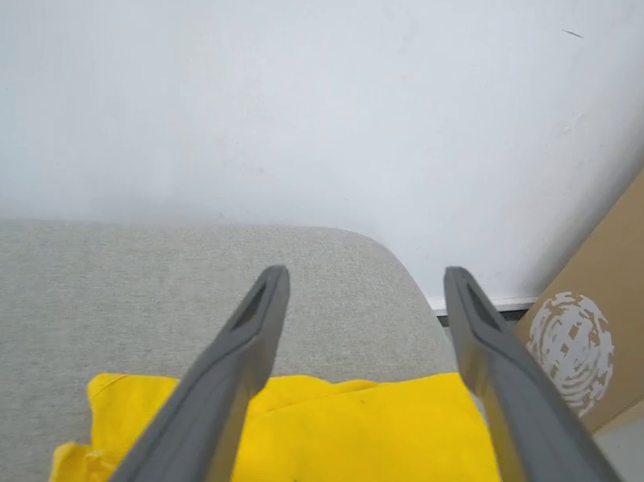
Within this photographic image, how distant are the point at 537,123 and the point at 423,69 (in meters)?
0.20

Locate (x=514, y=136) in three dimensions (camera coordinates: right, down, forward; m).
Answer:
(0.270, -0.147, 0.513)

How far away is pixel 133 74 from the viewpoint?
1.276ft

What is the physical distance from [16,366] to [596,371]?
2.435 feet

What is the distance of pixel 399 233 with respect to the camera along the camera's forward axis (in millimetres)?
597

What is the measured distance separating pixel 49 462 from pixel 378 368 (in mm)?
188

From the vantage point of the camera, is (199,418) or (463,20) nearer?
(199,418)

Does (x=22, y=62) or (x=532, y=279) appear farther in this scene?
(x=532, y=279)

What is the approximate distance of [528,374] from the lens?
67 millimetres

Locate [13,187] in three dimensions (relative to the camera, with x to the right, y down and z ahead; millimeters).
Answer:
(-327, -58, 442)

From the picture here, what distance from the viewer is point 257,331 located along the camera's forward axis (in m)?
0.09

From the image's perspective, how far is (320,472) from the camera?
0.19 metres

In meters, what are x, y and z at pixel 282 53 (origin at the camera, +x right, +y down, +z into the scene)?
(-0.040, -0.193, 0.396)

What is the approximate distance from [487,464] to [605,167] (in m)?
0.58

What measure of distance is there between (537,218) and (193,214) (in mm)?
550

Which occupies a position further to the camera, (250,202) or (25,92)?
(250,202)

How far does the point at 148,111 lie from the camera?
41.4 centimetres

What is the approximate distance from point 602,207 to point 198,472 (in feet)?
2.62

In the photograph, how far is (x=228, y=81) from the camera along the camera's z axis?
40.7 centimetres

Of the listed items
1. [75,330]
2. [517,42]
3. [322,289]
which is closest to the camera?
[75,330]

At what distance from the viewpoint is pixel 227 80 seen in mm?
406

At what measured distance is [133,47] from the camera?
0.37m

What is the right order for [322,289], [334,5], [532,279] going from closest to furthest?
[322,289] < [334,5] < [532,279]
